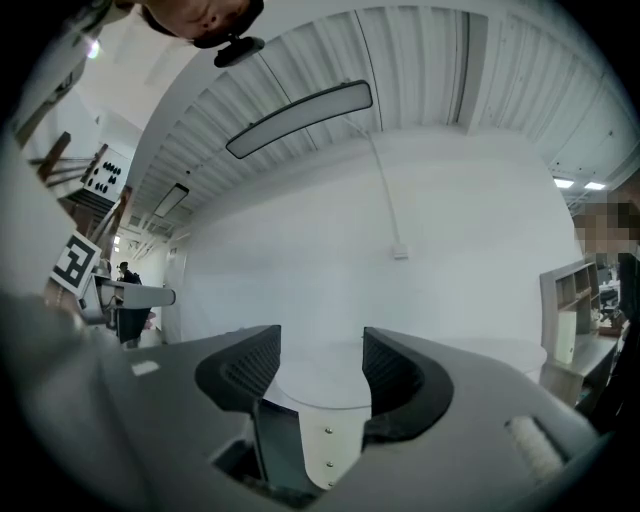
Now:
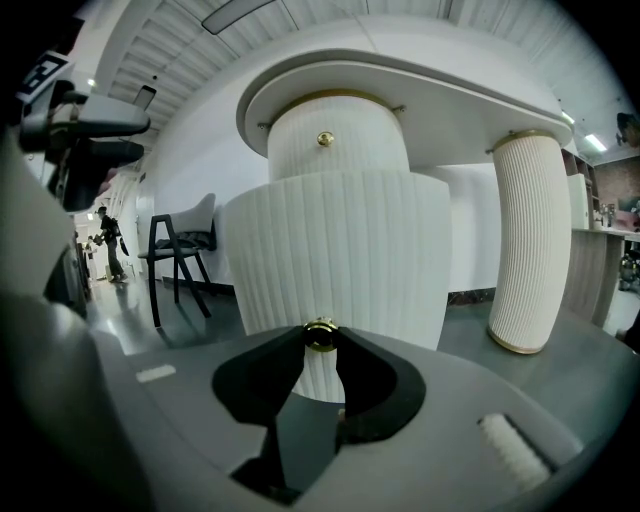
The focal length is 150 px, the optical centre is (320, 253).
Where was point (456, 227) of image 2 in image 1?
[446, 299]
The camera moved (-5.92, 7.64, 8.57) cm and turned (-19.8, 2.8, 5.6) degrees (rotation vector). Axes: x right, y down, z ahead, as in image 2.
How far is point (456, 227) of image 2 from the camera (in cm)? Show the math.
In image 1: (446, 299)
Lens distortion: too large to triangulate
Estimated depth ≈ 60.5 cm
